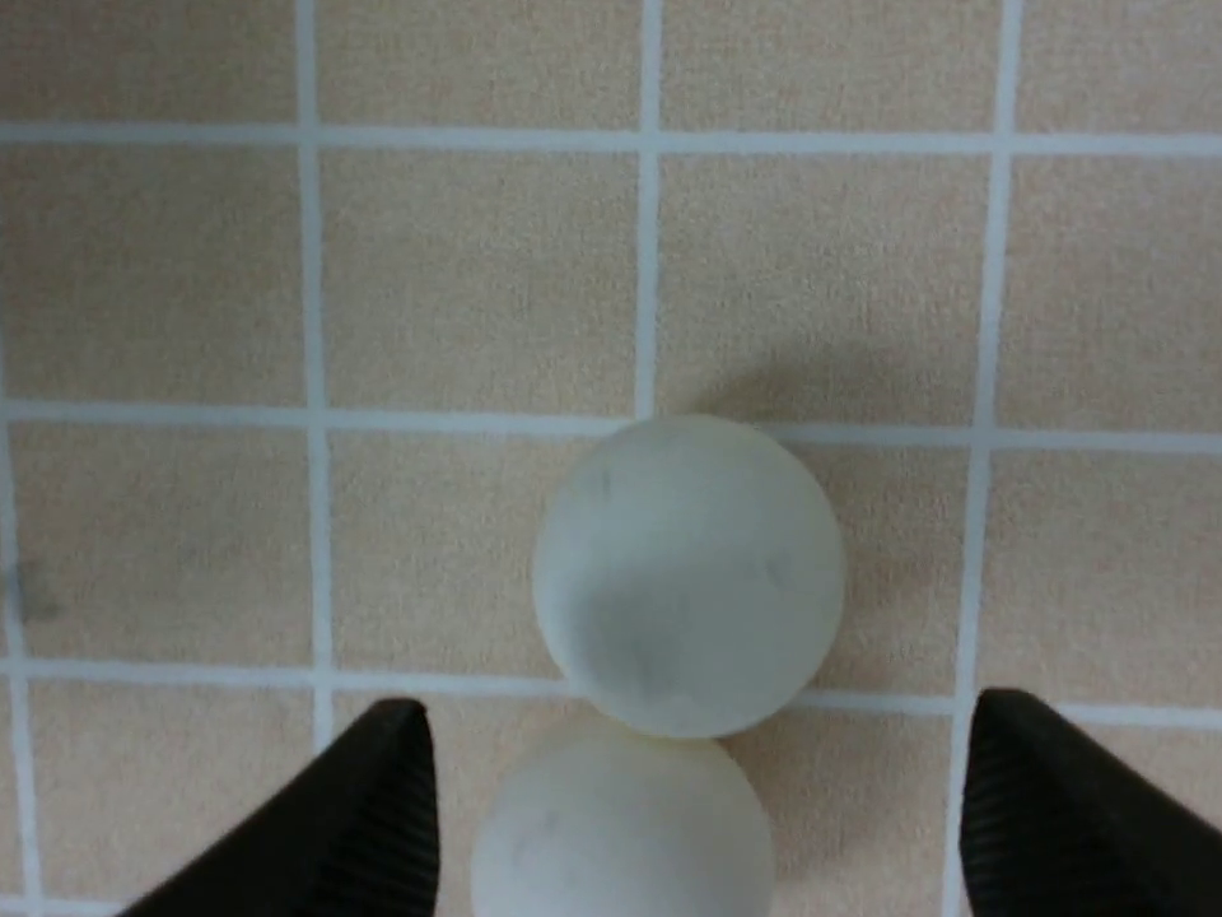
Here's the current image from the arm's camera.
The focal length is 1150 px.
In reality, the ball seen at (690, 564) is 3.7 centimeters wide.
